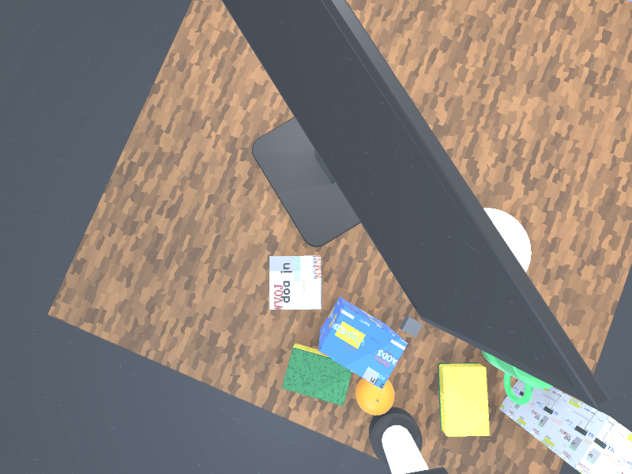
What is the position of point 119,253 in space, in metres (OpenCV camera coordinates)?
(-0.342, 0.028, 0.664)

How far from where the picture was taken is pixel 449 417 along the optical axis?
600 mm

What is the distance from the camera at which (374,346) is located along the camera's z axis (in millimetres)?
477

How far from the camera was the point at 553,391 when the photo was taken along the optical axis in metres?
0.544

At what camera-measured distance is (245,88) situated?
68.6cm

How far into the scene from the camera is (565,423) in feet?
1.605

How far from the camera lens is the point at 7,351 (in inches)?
56.93

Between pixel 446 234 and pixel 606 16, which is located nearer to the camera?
pixel 446 234

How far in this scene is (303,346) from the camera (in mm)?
635

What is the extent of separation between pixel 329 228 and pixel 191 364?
32.7 centimetres

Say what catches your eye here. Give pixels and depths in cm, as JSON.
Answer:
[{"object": "sponge", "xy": [316, 375], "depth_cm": 60.0}, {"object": "monitor", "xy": [394, 188], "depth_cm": 29.0}, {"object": "box", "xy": [573, 430], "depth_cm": 47.1}]

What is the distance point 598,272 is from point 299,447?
1.161 metres

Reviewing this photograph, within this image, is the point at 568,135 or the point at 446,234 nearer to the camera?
the point at 446,234

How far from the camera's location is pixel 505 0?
0.690 metres

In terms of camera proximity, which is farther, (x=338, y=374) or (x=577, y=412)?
(x=338, y=374)

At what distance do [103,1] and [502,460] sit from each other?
6.576ft

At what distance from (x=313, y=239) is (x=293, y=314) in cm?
13.1

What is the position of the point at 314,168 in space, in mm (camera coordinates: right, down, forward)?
(-3, -118, 660)
